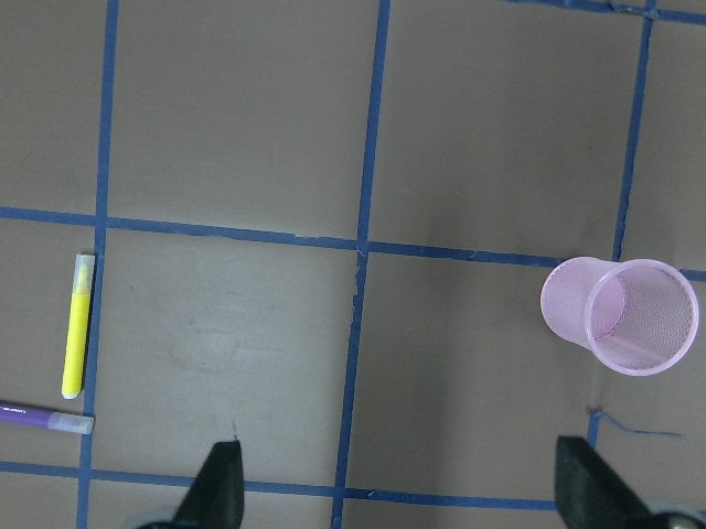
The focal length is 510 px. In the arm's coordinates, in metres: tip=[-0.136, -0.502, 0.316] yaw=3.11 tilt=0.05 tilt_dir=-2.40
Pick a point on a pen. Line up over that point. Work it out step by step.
Pen: at (72, 382)
Spot straight below the gripper: (356, 303)
Gap right in the picture ≈ -0.261 m
Gap up in the picture ≈ -0.068 m
Picture right, in the arm's axes = (cos(yaw), sin(yaw)) = (cos(3.11), sin(3.11)) = (-1.000, 0.032)
Picture up, in the arm's axes = (-sin(yaw), cos(yaw)) = (-0.032, -1.000)
Move = gap right × picture right + gap up × picture up = -0.261 × (-1.000, 0.032) + (-0.068) × (-0.032, -1.000) = (0.263, 0.060) m
Goal = tip + move = (-0.136, -0.502) + (0.263, 0.060) = (0.127, -0.442) m
Length of the move = √(0.263² + 0.060²) = 0.270 m
Lined up before moving (within 0.02 m)? 0.270 ≥ 0.02, so no
